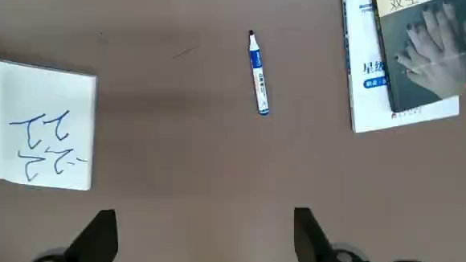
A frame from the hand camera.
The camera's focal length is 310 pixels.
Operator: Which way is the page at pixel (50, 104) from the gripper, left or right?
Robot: Left.
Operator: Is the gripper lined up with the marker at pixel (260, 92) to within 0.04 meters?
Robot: No.
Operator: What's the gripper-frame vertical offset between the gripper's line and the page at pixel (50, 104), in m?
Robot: 0.011 meters up.
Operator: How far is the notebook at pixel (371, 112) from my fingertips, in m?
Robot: About 0.431 meters.
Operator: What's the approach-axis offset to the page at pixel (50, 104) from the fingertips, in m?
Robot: About 0.350 meters.
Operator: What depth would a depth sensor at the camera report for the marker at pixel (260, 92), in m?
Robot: About 0.494 meters.
